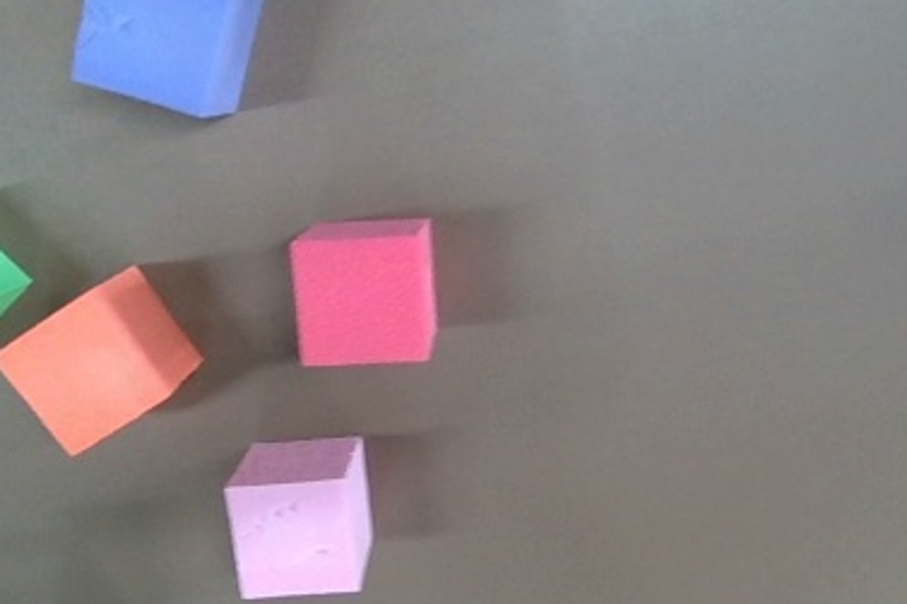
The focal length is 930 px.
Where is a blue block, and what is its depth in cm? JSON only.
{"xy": [169, 34], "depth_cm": 40.3}
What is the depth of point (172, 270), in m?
0.490
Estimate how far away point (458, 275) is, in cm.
49.2
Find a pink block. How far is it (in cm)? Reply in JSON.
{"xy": [362, 270], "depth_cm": 42.9}
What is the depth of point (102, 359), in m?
0.441
